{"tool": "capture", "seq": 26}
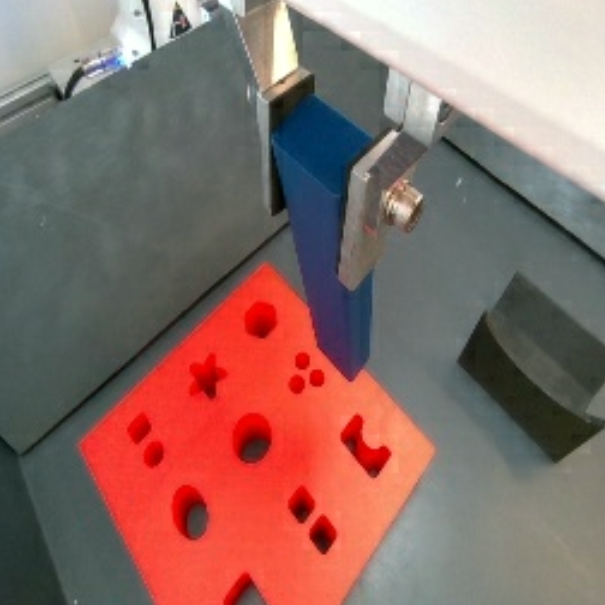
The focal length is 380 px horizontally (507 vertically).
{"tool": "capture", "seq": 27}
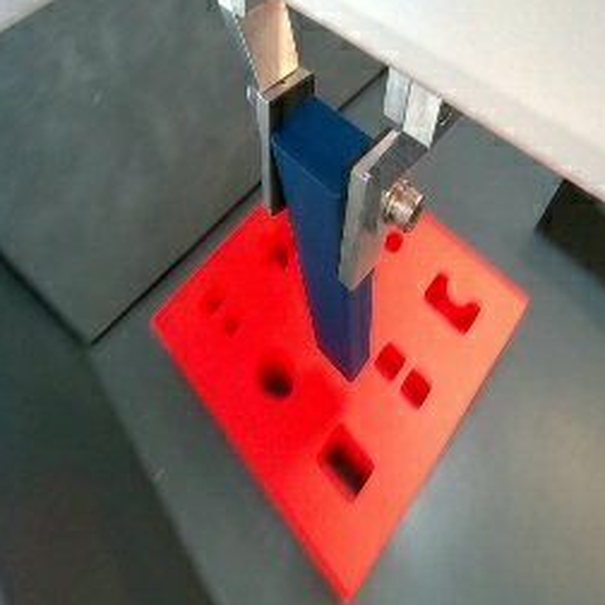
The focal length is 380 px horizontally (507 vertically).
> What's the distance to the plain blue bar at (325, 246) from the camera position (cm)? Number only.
15.8
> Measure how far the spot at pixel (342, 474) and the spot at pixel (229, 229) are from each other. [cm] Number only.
23.3
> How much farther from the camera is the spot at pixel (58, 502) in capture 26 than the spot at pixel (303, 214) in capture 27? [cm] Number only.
20.4
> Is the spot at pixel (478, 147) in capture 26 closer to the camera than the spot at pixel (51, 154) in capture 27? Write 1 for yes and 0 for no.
0
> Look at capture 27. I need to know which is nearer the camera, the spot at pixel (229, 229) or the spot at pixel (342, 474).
spot at pixel (342, 474)
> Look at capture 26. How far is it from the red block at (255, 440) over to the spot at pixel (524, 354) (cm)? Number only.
30.4
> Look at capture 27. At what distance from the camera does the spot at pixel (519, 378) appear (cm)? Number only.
34.2
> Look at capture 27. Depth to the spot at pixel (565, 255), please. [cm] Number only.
38.9
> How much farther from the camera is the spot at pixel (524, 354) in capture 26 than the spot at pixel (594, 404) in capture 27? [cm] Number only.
9.1
